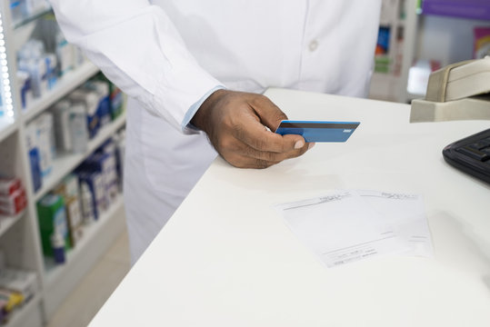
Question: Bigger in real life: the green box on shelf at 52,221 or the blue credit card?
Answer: green box on shelf

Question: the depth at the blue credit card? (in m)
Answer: 1.09

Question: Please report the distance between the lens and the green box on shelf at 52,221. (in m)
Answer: 1.83

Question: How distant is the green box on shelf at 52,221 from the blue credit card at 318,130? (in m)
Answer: 0.87

